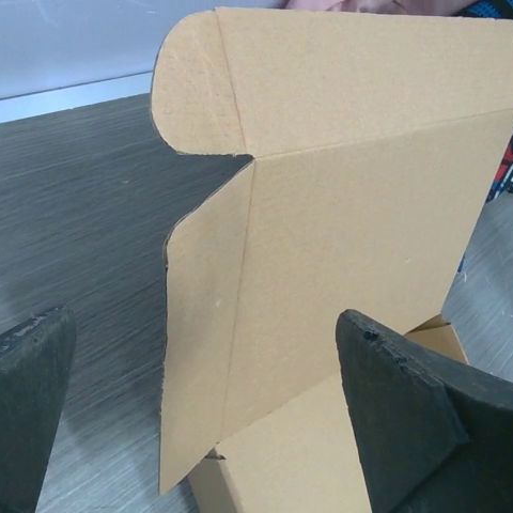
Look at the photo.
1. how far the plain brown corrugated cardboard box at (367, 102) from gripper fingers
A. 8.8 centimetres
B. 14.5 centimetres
B. 14.5 centimetres
